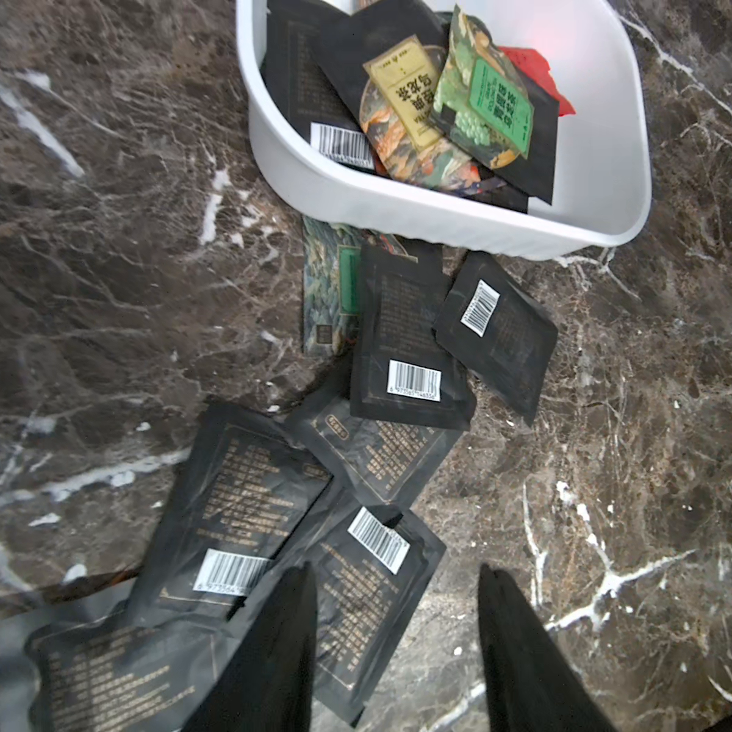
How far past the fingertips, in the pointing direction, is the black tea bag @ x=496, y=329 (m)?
0.176 m.
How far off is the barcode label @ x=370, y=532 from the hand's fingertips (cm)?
12.5 cm.
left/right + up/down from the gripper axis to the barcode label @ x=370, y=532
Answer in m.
0.019 m left, 0.085 m down.
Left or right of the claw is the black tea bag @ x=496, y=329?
Right.
